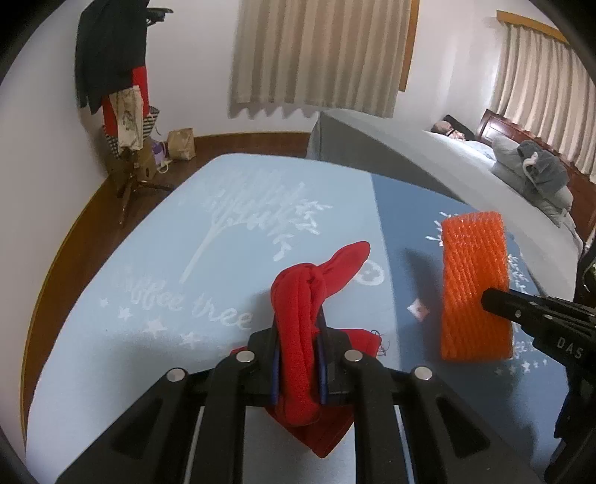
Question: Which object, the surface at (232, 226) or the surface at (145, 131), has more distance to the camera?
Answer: The surface at (145, 131)

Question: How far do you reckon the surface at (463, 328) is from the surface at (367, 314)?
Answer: 8.1 centimeters

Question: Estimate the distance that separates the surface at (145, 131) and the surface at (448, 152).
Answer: 177.8 centimeters

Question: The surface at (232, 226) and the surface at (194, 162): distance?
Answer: 170.0 centimeters

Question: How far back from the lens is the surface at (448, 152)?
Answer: 100.5 centimeters

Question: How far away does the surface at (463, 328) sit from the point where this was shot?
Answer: 13.4 centimeters

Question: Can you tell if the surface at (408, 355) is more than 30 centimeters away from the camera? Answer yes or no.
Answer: No

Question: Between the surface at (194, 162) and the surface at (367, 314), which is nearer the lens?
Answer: The surface at (367, 314)

